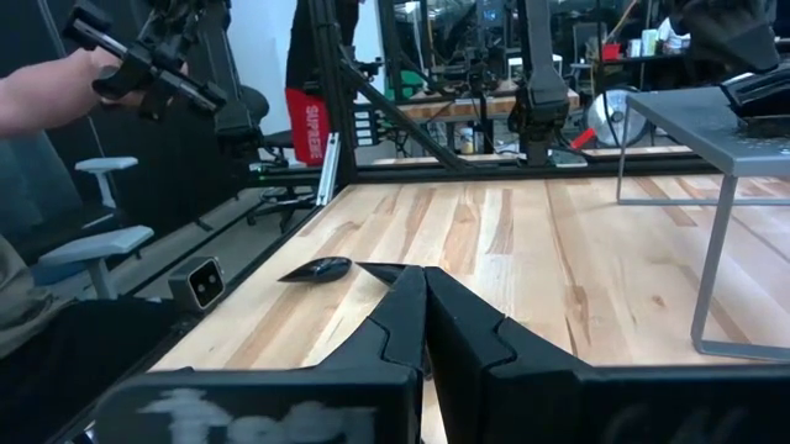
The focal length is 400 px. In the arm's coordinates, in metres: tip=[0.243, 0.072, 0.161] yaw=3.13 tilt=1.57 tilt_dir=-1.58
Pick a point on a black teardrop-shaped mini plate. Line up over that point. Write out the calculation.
Black teardrop-shaped mini plate: pixel (322, 270)
Going straight down, the gripper lands: below the picture
Offset right in the picture ≈ -0.119 m
Offset up in the picture ≈ 0.323 m
Picture right, in the arm's axes = (cos(yaw), sin(yaw)) = (cos(3.13), sin(3.13)) = (-1.000, 0.012)
Picture up, in the arm's axes = (-sin(yaw), cos(yaw)) = (-0.012, -1.000)
Move = offset right × picture right + offset up × picture up = -0.119 × (-1.000, 0.012) + 0.323 × (-0.012, -1.000) = (0.115, -0.324) m
Goal = tip + move = (0.243, 0.072) + (0.115, -0.324) = (0.358, -0.252) m
Distance to move = √(0.115² + (-0.324)²) = 0.344 m
Lined up to begin with (within 0.02 m)? 0.344 ≥ 0.02, so no
